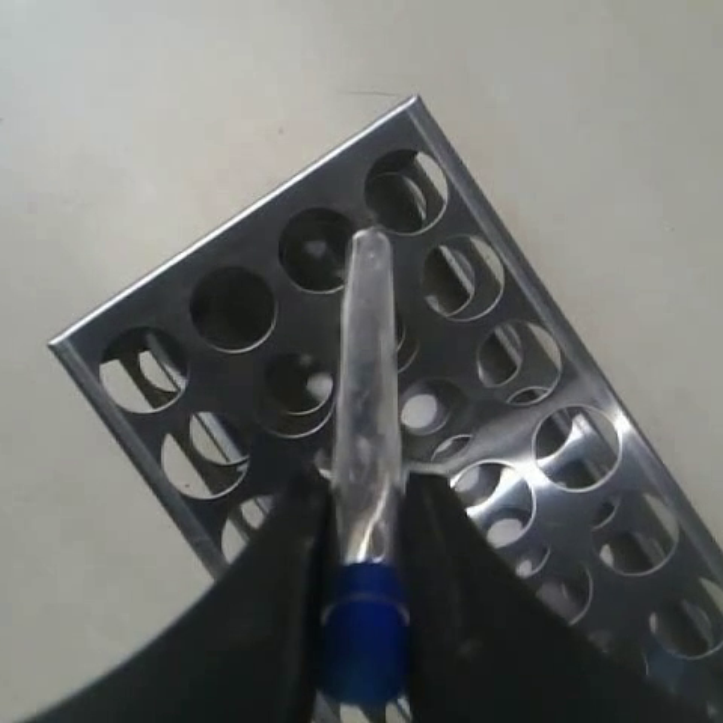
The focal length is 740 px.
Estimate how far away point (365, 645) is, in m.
0.09
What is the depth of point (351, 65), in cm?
27.1
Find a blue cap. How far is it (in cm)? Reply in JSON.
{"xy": [365, 624], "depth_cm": 9.3}
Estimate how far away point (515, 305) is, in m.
0.19
